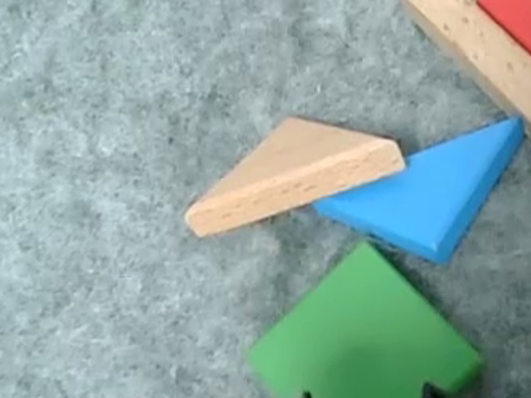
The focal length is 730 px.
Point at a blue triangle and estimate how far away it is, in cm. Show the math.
Position in the image: (429, 191)
Opposite edges: (412, 154), (458, 246)
Size in pixels = √((458 - 412)² + (246 - 154)²) = 103 px
Actual size ≈ 2.0 cm
Distance = focal length × actual size / size in pixels = 730 × 2.0 / 103 = 14.2 cm
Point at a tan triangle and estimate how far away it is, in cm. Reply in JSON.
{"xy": [294, 177], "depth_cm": 13.7}
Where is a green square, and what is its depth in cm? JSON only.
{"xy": [364, 345], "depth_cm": 13.4}
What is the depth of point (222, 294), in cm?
15.2
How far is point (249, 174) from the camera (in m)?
0.143
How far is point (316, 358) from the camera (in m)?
0.136
